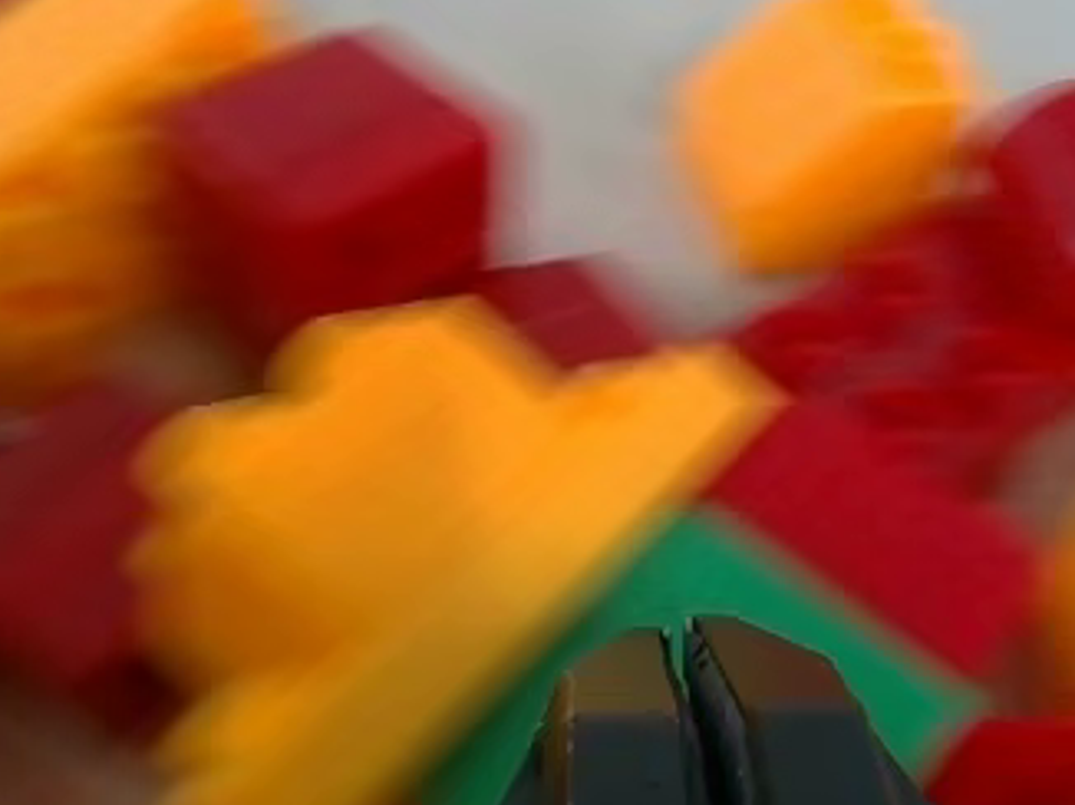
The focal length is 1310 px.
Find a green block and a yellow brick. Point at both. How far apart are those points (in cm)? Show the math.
Green block: at (704, 565), depth ~ 11.5 cm
Yellow brick: at (819, 120), depth ~ 16.4 cm
Difference across the image ~ 5.9 cm
Depth difference = 16.4 - 11.5 = 4.9 cm
Straight-line distance = sqrt(difference across the image**2 + depth difference**2) = sqrt(5.9**2 + 4.9**2) = 7.7 cm
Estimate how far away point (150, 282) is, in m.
0.156
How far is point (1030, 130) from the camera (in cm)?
15.9
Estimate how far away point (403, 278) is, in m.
0.147
